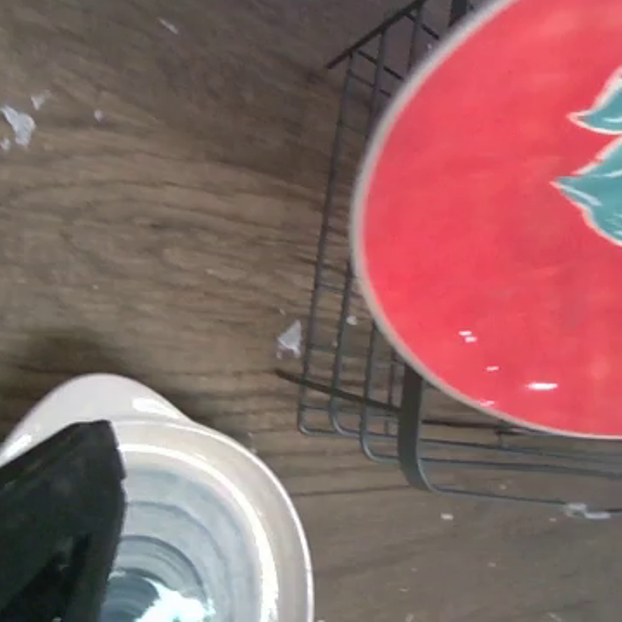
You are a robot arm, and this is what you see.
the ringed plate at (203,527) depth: 295 mm.
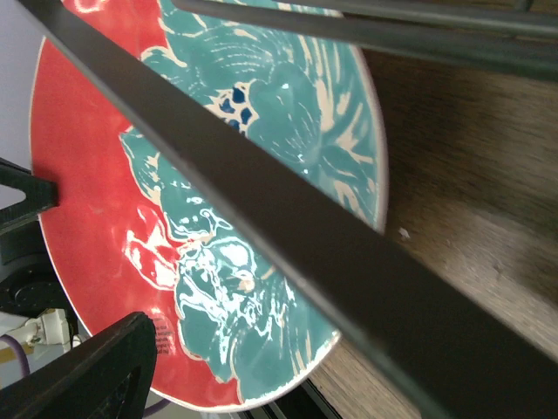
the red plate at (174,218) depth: 182 mm.
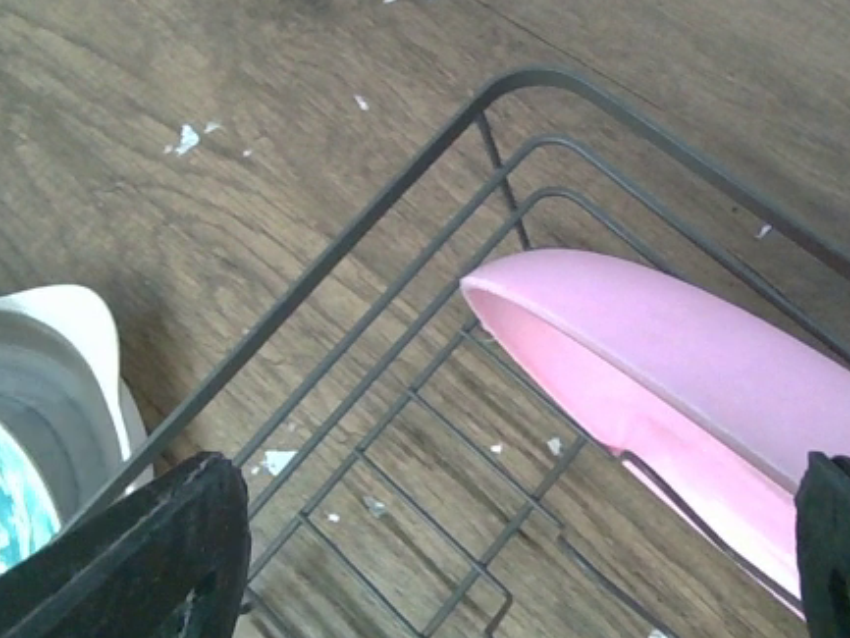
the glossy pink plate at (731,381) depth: 114 mm.
